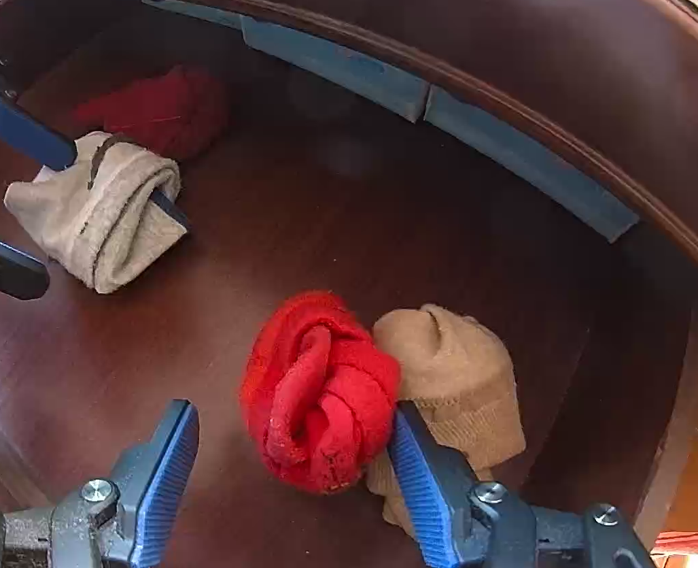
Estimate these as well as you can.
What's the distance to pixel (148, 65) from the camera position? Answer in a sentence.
It's roughly 24 cm from the lens.
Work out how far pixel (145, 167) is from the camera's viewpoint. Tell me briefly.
Estimated at 16 cm.
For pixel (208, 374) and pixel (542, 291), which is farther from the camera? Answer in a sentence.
Pixel (542, 291) is further.
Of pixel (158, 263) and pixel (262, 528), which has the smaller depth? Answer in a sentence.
That would be pixel (262, 528).
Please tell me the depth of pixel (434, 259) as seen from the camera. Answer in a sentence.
It's about 19 cm away.
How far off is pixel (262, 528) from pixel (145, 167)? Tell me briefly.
About 16 cm.
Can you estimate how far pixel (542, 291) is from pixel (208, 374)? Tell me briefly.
approx 16 cm
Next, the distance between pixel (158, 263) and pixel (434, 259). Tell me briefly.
Straight line: 13 cm.
